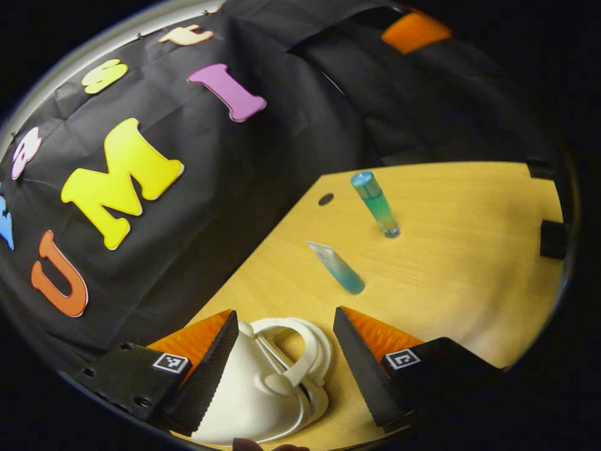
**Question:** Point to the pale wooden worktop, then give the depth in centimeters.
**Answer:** (451, 250), 19 cm

